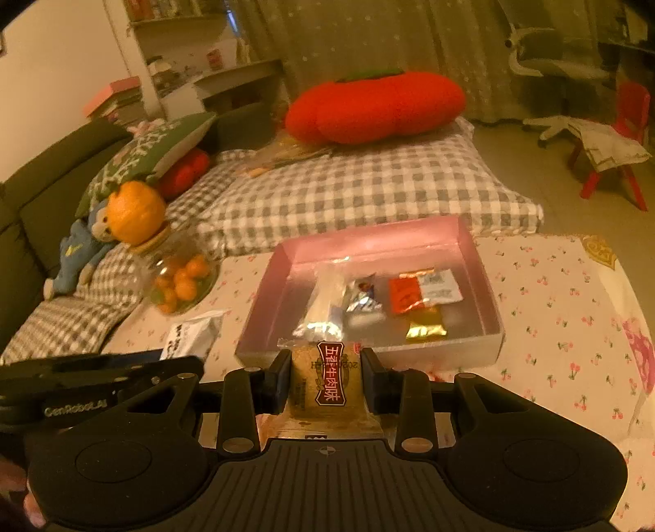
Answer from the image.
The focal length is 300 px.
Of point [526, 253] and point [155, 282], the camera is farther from point [155, 282].
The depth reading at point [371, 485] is 46 mm.
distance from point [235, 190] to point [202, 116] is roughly 417 mm
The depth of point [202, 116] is 767 mm.
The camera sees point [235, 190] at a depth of 575 mm.
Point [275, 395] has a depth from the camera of 94 mm.
